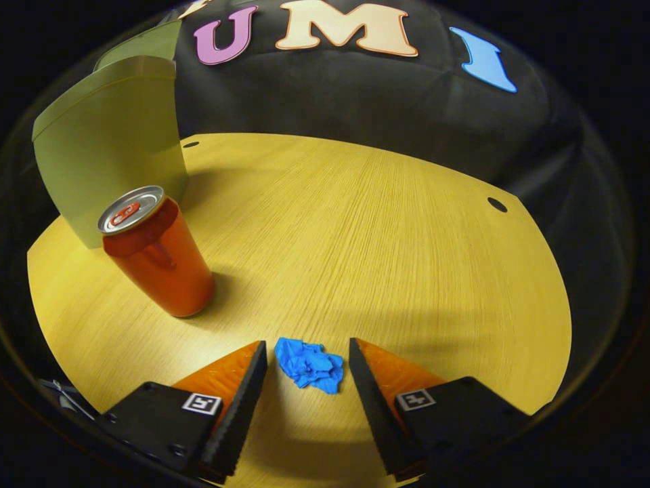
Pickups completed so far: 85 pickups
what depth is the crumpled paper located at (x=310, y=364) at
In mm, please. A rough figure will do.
139
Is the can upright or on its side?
Upright
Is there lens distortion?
Yes, the view is strongly curved, like a fisheye lens, with dark edges.
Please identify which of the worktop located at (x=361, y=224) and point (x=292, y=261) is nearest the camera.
point (x=292, y=261)
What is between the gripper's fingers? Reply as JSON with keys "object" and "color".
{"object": "crumpled piece of material", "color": "blue"}
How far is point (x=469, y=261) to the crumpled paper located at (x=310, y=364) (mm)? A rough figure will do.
252
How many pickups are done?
85 pickups have been completed so far.
